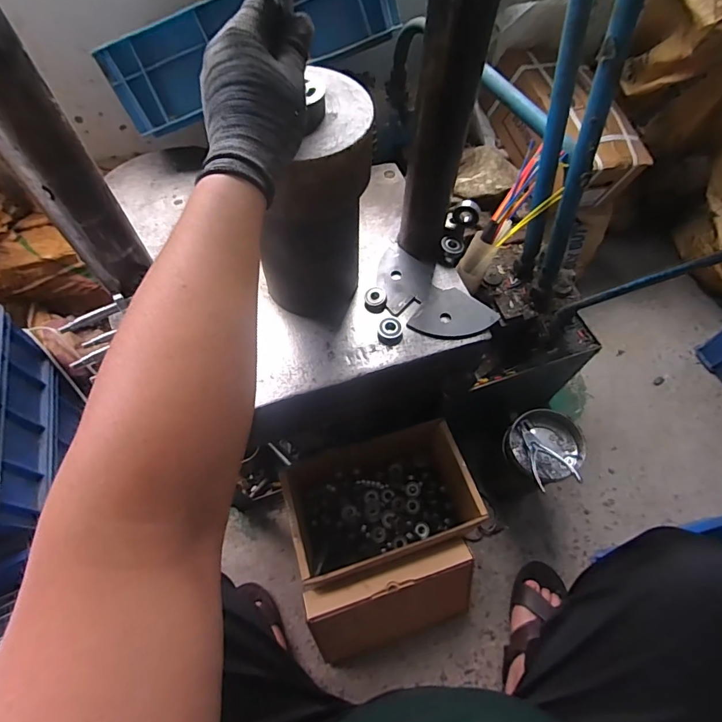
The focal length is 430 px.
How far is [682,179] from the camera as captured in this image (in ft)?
4.019

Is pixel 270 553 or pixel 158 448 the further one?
pixel 270 553

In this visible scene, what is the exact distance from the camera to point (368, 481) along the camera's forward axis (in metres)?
0.885

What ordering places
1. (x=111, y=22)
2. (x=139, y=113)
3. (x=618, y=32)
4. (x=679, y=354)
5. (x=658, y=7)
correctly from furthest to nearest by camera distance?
(x=679, y=354), (x=658, y=7), (x=111, y=22), (x=139, y=113), (x=618, y=32)

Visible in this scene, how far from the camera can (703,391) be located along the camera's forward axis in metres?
1.092

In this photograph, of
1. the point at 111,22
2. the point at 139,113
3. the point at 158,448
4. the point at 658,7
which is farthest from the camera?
the point at 658,7

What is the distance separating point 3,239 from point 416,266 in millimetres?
857

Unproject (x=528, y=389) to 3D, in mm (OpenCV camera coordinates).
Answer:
(361, 60, 927)

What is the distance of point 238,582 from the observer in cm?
84.8

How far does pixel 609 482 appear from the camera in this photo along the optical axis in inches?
37.68

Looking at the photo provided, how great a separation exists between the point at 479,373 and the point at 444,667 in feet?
1.764

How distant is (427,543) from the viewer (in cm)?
71.9

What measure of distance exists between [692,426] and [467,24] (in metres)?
1.061

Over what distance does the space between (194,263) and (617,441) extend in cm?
103.9

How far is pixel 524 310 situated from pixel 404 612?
1.862 feet

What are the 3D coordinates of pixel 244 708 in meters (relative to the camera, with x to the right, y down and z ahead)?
(-0.106, 0.319, 0.403)

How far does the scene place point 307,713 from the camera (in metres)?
0.448

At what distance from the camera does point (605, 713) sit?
403 mm

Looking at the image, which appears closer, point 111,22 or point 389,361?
point 389,361

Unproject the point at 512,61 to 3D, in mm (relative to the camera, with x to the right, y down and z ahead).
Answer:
(365, -720, 1032)

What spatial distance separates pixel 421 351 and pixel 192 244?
1.193 ft

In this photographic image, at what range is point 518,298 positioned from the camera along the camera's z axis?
0.733 meters
